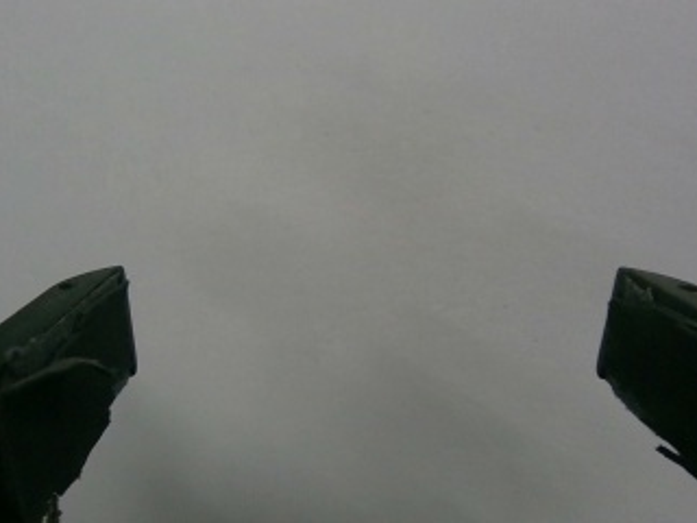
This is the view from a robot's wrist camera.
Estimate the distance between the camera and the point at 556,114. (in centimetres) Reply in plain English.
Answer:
Measured from the camera, the point at 556,114 is 19.7 cm away.
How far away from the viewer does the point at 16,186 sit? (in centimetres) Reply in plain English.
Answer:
From the viewpoint of this photo, the point at 16,186 is 20.0 cm away.
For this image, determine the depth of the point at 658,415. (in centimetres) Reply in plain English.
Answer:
The distance between the camera and the point at 658,415 comes out to 8.0 cm.
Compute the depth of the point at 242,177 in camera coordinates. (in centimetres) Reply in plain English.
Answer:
The point at 242,177 is at a depth of 19.6 cm.
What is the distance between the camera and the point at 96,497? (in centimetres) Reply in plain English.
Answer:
Measured from the camera, the point at 96,497 is 15.8 cm away.
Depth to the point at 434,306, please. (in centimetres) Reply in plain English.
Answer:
Seen from the camera, the point at 434,306 lies at a depth of 17.5 cm.
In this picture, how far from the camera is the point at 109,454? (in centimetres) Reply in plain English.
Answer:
Along the camera's viewing axis, the point at 109,454 is 16.2 cm out.
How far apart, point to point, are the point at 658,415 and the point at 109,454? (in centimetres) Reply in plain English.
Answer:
The real-world distance between the point at 658,415 and the point at 109,454 is approximately 16.4 cm.
